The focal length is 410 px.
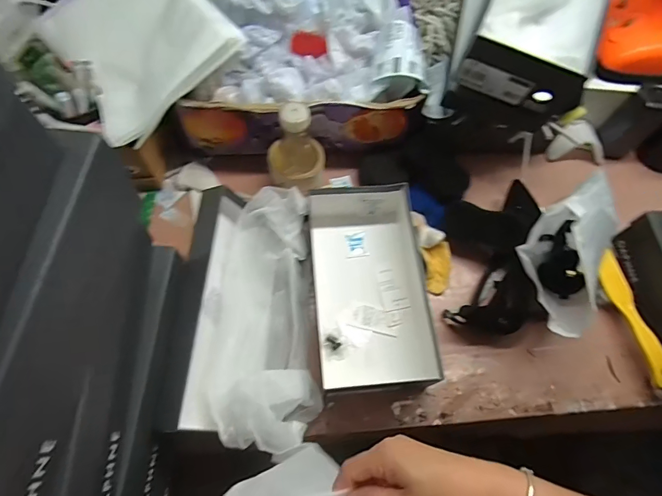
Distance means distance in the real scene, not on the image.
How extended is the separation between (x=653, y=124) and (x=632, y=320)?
1.164 ft

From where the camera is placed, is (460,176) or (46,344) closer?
(46,344)

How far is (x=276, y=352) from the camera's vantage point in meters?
0.581

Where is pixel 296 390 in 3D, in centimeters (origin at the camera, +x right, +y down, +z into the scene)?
(-4.4, 18.1, 52.2)

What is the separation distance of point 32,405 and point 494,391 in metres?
0.547

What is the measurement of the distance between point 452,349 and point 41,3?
863mm

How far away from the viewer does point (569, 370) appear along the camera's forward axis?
61.9 centimetres

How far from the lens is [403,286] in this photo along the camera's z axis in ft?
2.155

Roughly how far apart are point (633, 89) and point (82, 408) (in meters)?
0.875

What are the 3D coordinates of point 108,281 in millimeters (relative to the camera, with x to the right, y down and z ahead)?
(-186, 28, 343)

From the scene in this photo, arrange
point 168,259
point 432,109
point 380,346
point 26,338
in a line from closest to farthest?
point 26,338
point 168,259
point 380,346
point 432,109

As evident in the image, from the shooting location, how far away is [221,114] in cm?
65.6

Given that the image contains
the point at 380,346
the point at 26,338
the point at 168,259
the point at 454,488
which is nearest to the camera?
the point at 26,338

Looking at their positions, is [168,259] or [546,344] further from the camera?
[546,344]

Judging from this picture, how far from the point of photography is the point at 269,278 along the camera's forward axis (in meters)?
0.610

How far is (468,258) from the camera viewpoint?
686mm

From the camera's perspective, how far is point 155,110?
609 mm

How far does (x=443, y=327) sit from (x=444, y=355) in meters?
0.042

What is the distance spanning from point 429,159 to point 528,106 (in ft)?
0.543

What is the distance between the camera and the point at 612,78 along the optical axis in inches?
27.54

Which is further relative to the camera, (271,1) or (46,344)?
(271,1)

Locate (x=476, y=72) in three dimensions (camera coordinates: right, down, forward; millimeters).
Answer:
(204, -246, 576)

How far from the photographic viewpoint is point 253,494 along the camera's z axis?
1.352 feet
